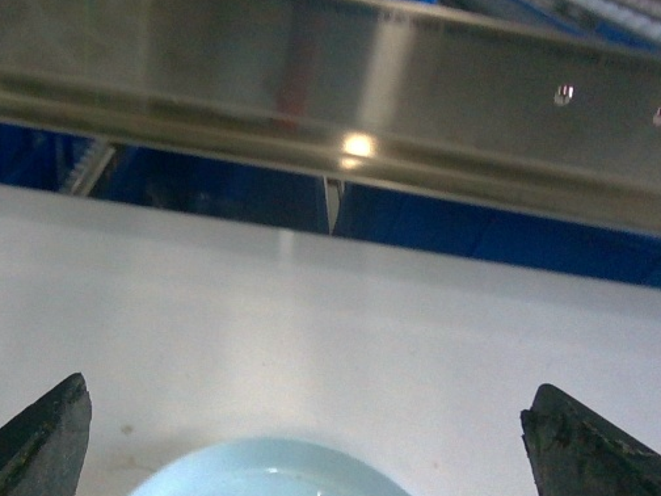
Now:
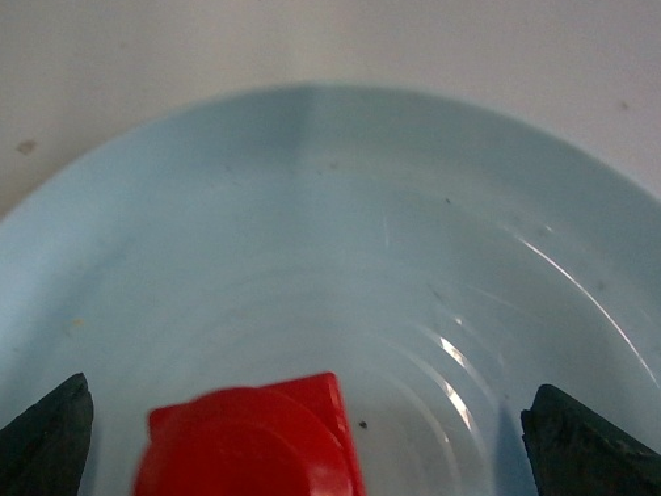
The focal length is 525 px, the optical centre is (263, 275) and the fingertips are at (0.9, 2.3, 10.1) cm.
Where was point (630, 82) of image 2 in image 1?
[440, 452]
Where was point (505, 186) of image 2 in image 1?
out of view
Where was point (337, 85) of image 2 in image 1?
[304, 441]
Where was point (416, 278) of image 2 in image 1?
out of view
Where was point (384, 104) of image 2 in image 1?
[326, 453]
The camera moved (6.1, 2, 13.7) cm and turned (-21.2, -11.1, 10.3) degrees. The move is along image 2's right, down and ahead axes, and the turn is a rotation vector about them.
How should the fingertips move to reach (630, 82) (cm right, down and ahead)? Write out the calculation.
Same point in image 1: (440, 452)
Lens distortion: small
With the camera's turn undone = (440, 452) rotated by (21.2, 11.1, -10.3) degrees = (566, 213)
Disparity in y = 213 - 82 = 131 px
Pixels from centre = 213 - 275 = -62 px
Depth = (focal length * move down - pixels from centre * move ahead) / disparity = (525 * 2 - (-62) * 13.7) / 131 = (1050 - (-849.4)) / 131 = 1899.4 / 131 = 14.5 cm
Right of the camera = (x - centre x) * depth / focal length = (630 - 263) * 14.5 / 525 = 10.1 cm
Down from the camera = (y - centre y) * depth / focal length = (82 - 275) * 14.5 / 525 = -5.3 cm
From the fingertips = (right, down, depth) - fingertips = (10.1, -5.3, 14.5) - (0.9, 2.3, 10.1) = (9.2, -7.6, 4.4) cm
Is that point where the fingertips would close? no
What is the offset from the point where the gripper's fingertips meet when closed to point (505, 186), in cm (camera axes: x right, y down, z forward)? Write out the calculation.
Same point in image 1: out of view, so can't triangulate
Depth by eye ≈ 12.5 cm
Right of the camera = (x - centre x) * depth / focal length = (505 - 263) * 12.5 / 525 = 5.8 cm
Down from the camera = (y - centre y) * depth / focal length = (186 - 275) * 12.5 / 525 = -2.1 cm
From the fingertips = (right, down, depth) - fingertips = (5.8, -2.1, 12.5) - (0.9, 2.3, 10.1) = (4.9, -4.4, 2.4) cm
Is that point where the fingertips would close? no
